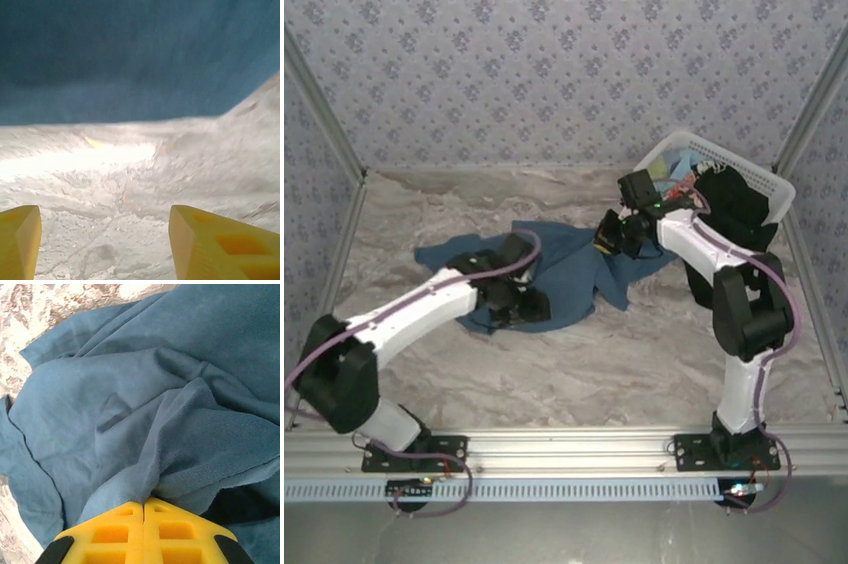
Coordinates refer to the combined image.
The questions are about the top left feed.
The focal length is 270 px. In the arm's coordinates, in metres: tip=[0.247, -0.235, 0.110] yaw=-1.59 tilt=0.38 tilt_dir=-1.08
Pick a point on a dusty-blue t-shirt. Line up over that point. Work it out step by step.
Dusty-blue t-shirt: at (84, 40)
Spot straight below the gripper: (58, 138)
Gap right in the image ≈ 0.018 m
Gap up in the image ≈ 0.063 m
Image right, in the arm's axes = (cos(yaw), sin(yaw)) = (cos(-1.59), sin(-1.59)) = (-0.019, -1.000)
Image up, in the arm's axes = (-sin(yaw), cos(yaw)) = (1.000, -0.019)
Move = gap right × image right + gap up × image up = 0.018 × (-0.019, -1.000) + 0.063 × (1.000, -0.019) = (0.063, -0.019) m
New position = tip + move = (0.247, -0.235) + (0.063, -0.019) = (0.310, -0.254) m
Length of the move = √(0.063² + (-0.019)²) = 0.066 m
Lined up before the move (within 0.02 m)? 0.066 ≥ 0.02, so no
